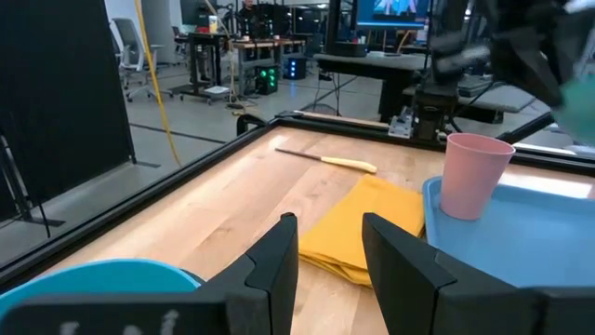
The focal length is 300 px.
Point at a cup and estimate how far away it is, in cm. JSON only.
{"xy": [478, 154], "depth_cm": 37.4}
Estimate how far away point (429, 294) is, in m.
0.06
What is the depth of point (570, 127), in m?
0.25
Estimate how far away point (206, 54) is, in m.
4.27
